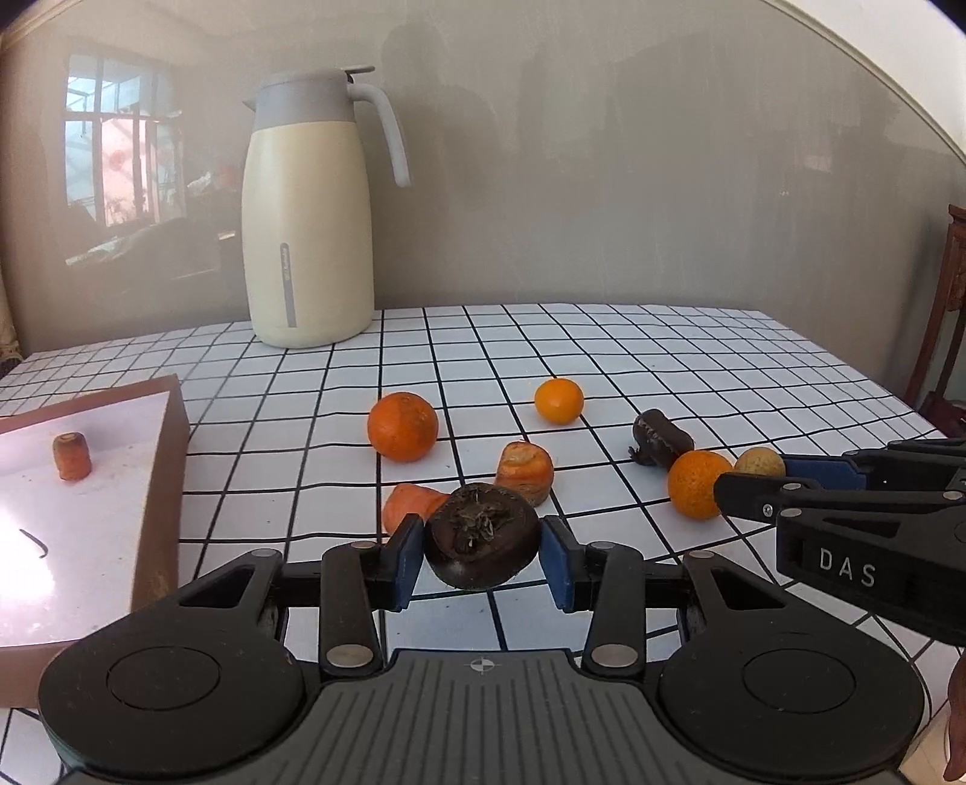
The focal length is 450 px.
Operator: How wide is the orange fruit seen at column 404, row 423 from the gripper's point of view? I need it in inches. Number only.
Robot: 1.6
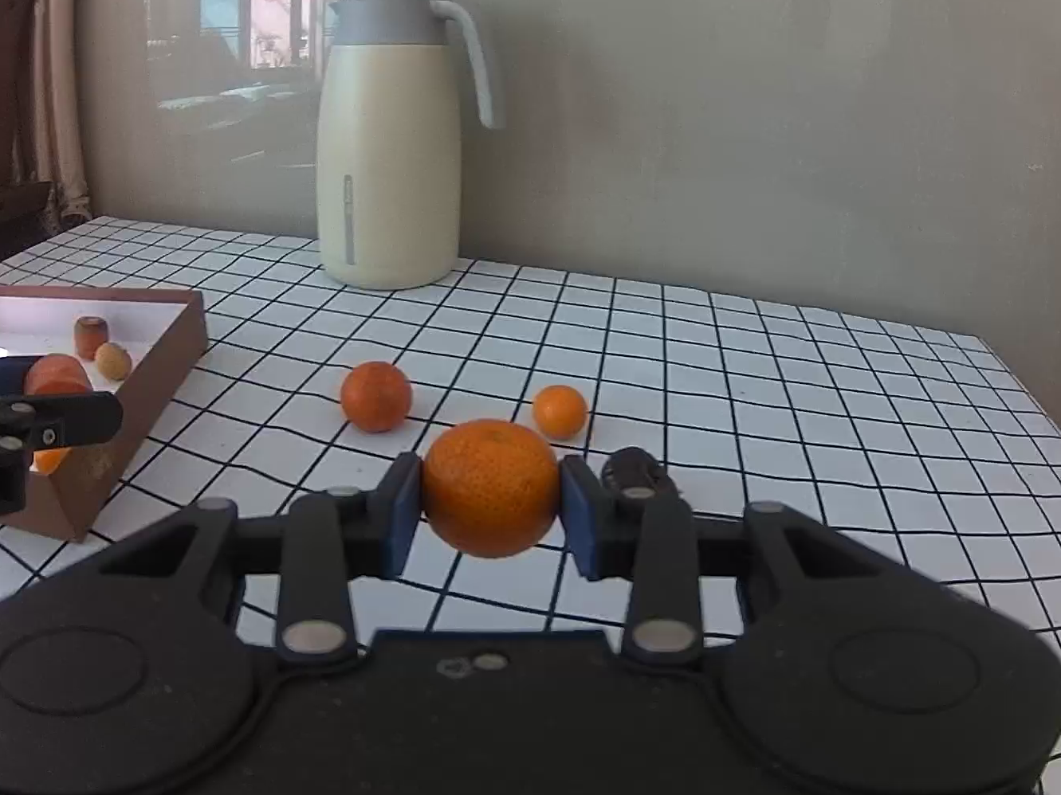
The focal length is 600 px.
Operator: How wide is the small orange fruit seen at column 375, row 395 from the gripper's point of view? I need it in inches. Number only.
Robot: 1.6
